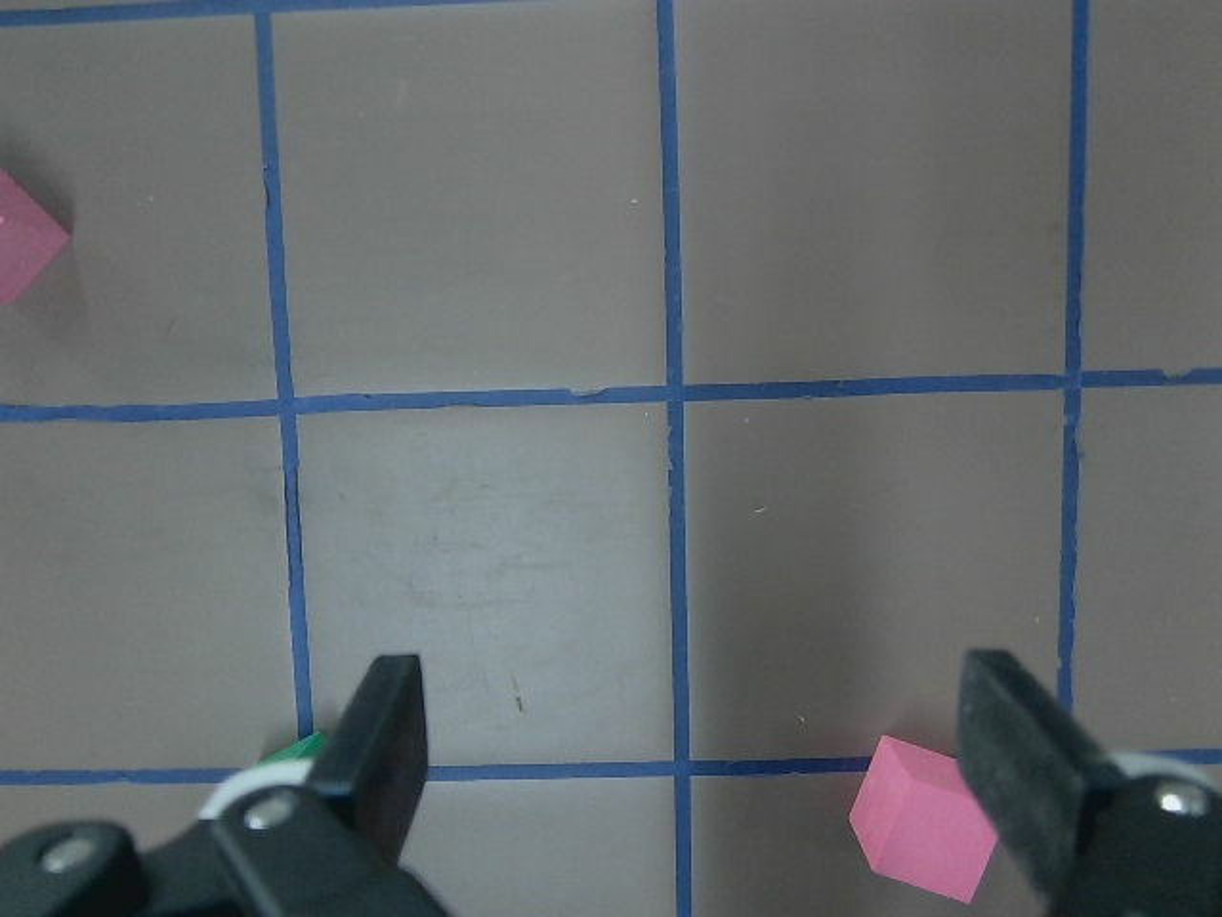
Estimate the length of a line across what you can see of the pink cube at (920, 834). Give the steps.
Actual size ≈ 7.9 cm
Endpoints: (904, 882), (947, 757)
Size in the image = √((947 - 904)² + (882 - 757)²) = 132 px
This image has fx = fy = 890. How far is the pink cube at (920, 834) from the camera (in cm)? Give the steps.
Depth = focal length · actual size / size in the image = 890 · 7.9 / 132 = 53.3 cm
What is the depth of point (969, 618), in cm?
55.1
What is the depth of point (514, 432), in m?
0.544
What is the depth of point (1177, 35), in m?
0.515
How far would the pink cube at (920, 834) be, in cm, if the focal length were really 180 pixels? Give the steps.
Depth = focal length · actual size / size in the image = 180 · 7.9 / 132 = 10.8 cm
